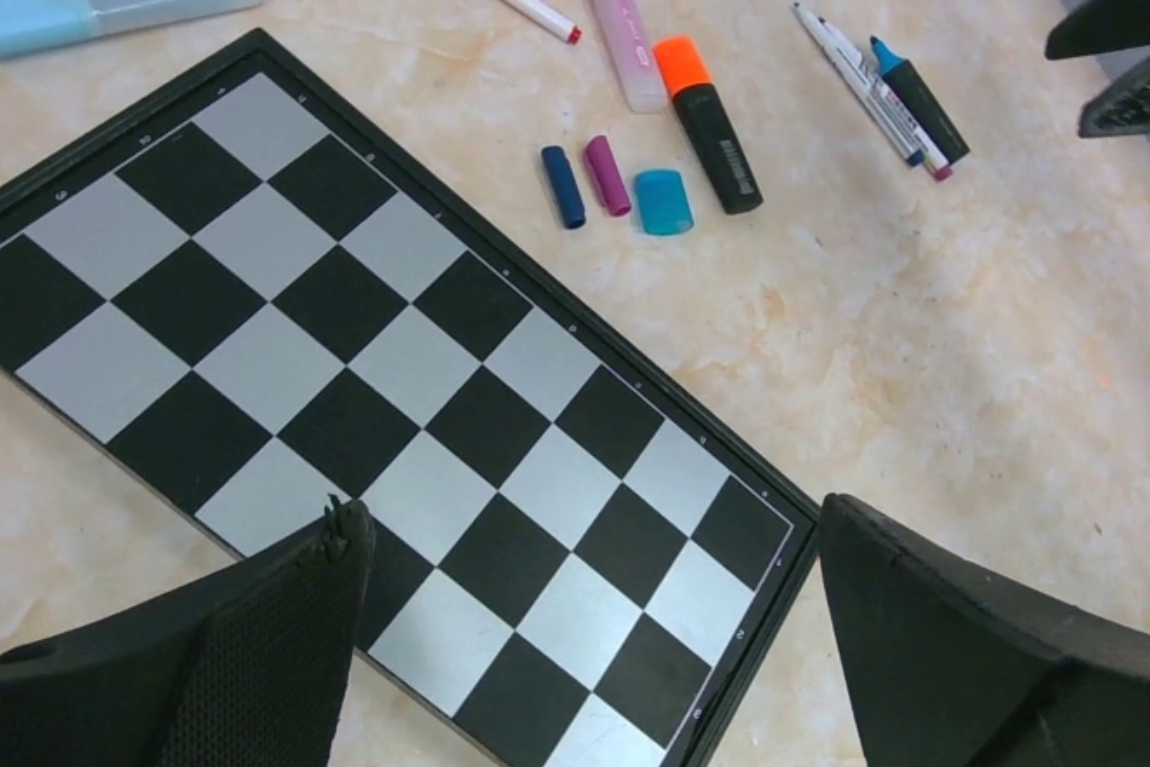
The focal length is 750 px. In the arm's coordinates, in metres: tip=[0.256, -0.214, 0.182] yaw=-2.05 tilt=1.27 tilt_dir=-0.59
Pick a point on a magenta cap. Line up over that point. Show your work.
Magenta cap: pixel (601, 155)
Going straight down, the gripper lands at: (473, 602)
Gap right in the image ≈ 0.055 m
Gap up in the image ≈ 0.227 m
Image right, in the arm's axes = (cos(yaw), sin(yaw)) = (cos(-2.05), sin(-2.05)) = (-0.461, -0.887)
Image up, in the arm's axes = (-sin(yaw), cos(yaw)) = (0.887, -0.461)
Move = gap right × image right + gap up × image up = 0.055 × (-0.461, -0.887) + 0.227 × (0.887, -0.461) = (0.176, -0.153) m
Target = tip + move = (0.256, -0.214) + (0.176, -0.153) = (0.432, -0.367) m
Length of the move = √(0.176² + (-0.153)²) = 0.233 m
Lined up already (within 0.02 m)? 0.233 ≥ 0.02, so no
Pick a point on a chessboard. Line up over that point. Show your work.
Chessboard: pixel (228, 278)
Going straight down, the gripper lands at: (473, 602)
Gap right in the image ≈ -0.096 m
Gap up in the image ≈ 0.108 m
Image right, in the arm's axes = (cos(yaw), sin(yaw)) = (cos(-2.05), sin(-2.05)) = (-0.461, -0.887)
Image up, in the arm's axes = (-sin(yaw), cos(yaw)) = (0.887, -0.461)
Move = gap right × image right + gap up × image up = -0.096 × (-0.461, -0.887) + 0.108 × (0.887, -0.461) = (0.140, 0.035) m
Target = tip + move = (0.256, -0.214) + (0.140, 0.035) = (0.396, -0.179) m
Length of the move = √(0.140² + 0.035²) = 0.144 m
Lined up already (within 0.02 m)? 0.144 ≥ 0.02, so no
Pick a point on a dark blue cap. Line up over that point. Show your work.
Dark blue cap: pixel (554, 157)
Going straight down, the gripper lands at: (473, 602)
Gap right in the image ≈ 0.030 m
Gap up in the image ≈ 0.218 m
Image right, in the arm's axes = (cos(yaw), sin(yaw)) = (cos(-2.05), sin(-2.05)) = (-0.461, -0.887)
Image up, in the arm's axes = (-sin(yaw), cos(yaw)) = (0.887, -0.461)
Move = gap right × image right + gap up × image up = 0.030 × (-0.461, -0.887) + 0.218 × (0.887, -0.461) = (0.180, -0.127) m
Target = tip + move = (0.256, -0.214) + (0.180, -0.127) = (0.436, -0.341) m
Length of the move = √(0.180² + (-0.127)²) = 0.220 m
Lined up already (within 0.02 m)? 0.220 ≥ 0.02, so no
